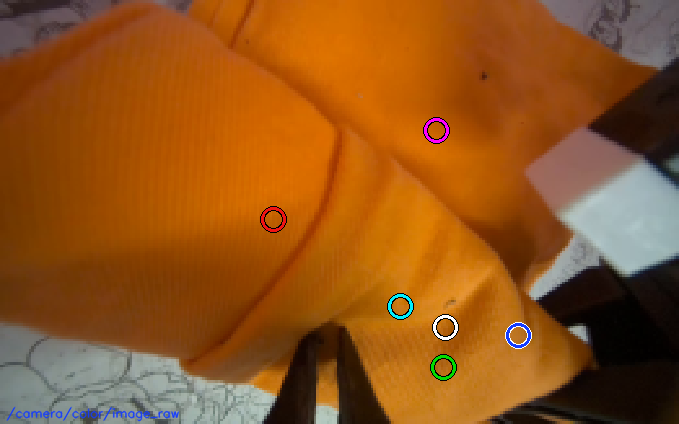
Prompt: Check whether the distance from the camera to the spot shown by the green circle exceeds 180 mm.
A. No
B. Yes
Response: A.

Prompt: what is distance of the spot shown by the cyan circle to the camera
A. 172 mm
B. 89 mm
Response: B.

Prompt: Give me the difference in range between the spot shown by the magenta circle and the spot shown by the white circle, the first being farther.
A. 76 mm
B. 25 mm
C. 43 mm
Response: B.

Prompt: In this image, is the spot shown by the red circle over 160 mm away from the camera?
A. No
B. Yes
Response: A.

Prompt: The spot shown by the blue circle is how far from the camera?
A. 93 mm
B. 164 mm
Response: A.

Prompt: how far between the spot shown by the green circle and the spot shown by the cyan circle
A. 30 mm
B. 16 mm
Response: A.

